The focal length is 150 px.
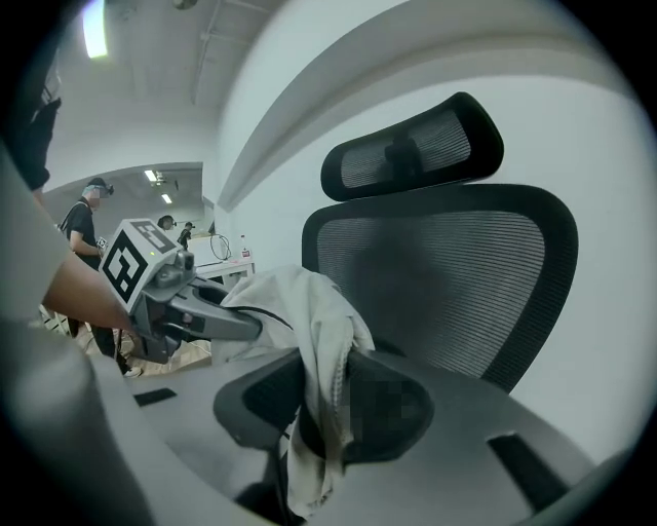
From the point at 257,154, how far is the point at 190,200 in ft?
17.641

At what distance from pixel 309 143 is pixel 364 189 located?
0.419 metres

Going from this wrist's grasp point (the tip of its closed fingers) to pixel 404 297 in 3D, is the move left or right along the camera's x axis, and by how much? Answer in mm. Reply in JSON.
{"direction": "right", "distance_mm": 144}

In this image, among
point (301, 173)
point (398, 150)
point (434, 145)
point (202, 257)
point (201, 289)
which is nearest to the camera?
point (201, 289)

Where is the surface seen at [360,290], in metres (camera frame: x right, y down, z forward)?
(0.069, 0.058, 0.335)

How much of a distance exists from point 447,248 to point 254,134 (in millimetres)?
905

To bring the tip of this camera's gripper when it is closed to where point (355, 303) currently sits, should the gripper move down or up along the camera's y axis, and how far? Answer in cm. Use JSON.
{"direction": "down", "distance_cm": 3.7}

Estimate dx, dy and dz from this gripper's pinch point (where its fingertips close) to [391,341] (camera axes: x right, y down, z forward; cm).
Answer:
(13.0, 10.1, 16.9)

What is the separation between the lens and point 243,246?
135.8 cm

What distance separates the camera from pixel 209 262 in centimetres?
117.8

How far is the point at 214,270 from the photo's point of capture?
112.5 centimetres

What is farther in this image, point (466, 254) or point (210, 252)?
point (210, 252)

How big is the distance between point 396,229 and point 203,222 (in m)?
6.224

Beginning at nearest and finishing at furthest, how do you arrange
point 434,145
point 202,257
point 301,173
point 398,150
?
point 434,145 < point 398,150 < point 301,173 < point 202,257

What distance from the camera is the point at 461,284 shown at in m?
0.187

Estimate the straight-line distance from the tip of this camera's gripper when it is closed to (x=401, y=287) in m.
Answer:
0.212

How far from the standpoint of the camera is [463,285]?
185 millimetres

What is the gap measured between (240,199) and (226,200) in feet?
1.781

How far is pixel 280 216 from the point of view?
77.8 cm

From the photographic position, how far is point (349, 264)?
35.8 centimetres

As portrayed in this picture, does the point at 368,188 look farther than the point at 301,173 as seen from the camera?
No

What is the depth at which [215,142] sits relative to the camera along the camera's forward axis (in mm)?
1506

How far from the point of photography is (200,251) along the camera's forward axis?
1.113 metres

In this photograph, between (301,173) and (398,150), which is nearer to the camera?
(398,150)

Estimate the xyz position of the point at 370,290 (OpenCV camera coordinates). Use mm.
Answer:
(86, 56, 317)

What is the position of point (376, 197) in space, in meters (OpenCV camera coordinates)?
(0.097, -0.137, 0.300)

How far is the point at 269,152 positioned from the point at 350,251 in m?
0.858
